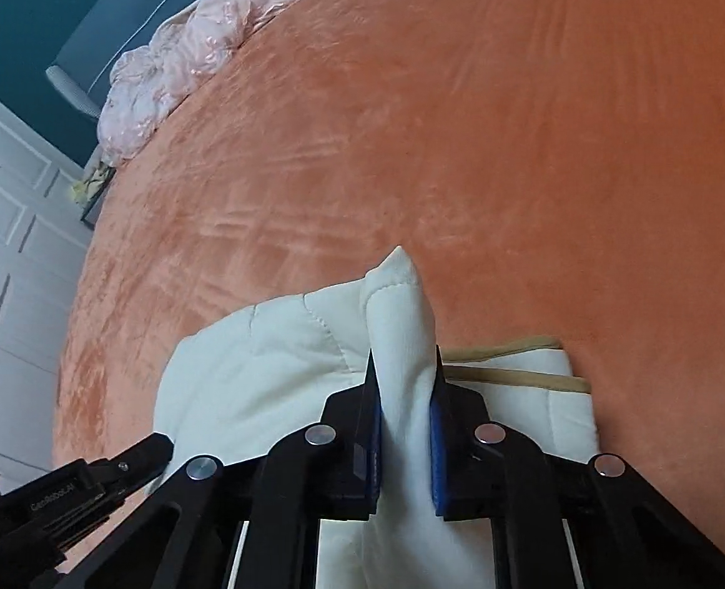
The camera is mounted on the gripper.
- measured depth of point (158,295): 0.479 metres
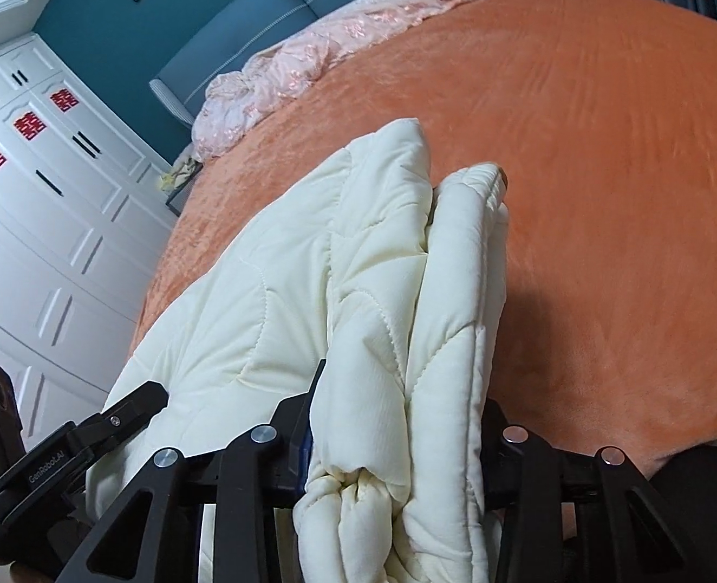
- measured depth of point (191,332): 0.183 metres
